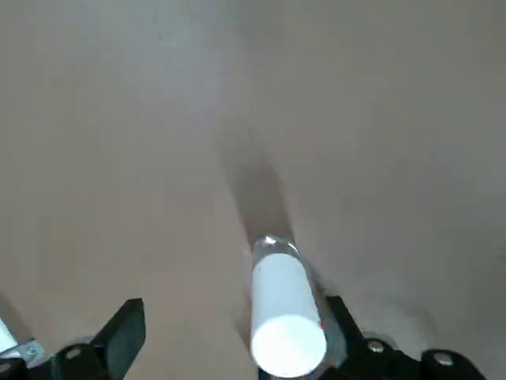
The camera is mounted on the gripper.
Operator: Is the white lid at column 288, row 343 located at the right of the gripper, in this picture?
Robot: yep
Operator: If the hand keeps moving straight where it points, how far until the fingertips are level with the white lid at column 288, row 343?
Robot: 67 mm
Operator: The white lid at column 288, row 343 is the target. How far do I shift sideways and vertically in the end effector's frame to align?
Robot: right: 35 mm and down: 69 mm
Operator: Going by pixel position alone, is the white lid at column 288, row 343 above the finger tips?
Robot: nope
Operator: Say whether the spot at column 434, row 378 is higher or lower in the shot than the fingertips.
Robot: lower
